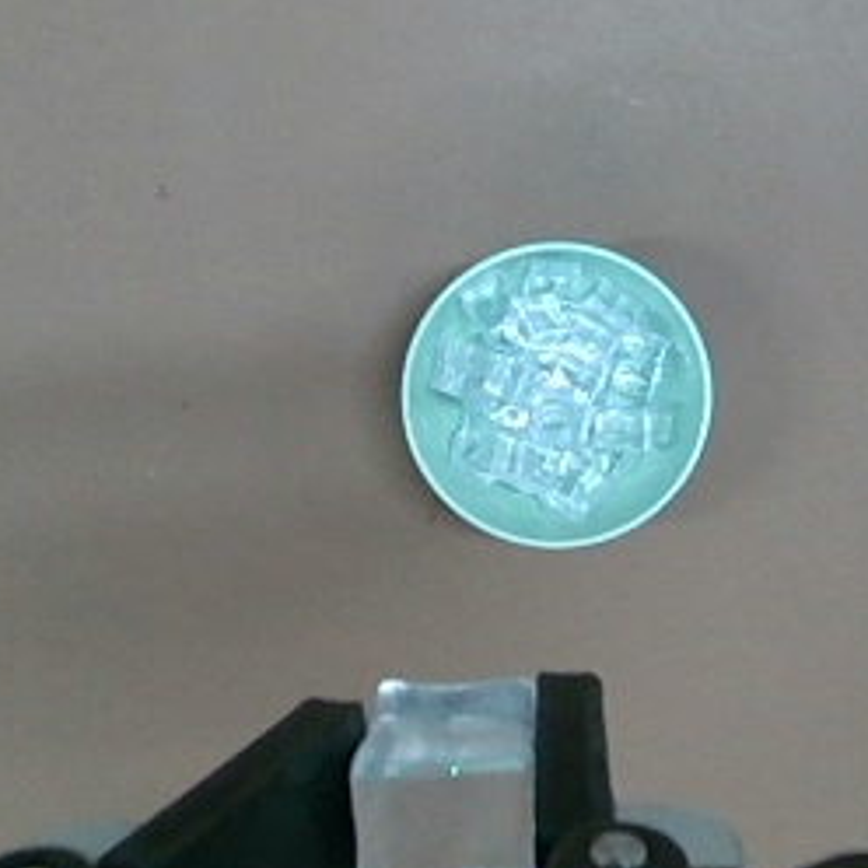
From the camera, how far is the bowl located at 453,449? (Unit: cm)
Approx. 59.7 centimetres.
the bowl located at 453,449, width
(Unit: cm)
Approx. 13.5 centimetres.
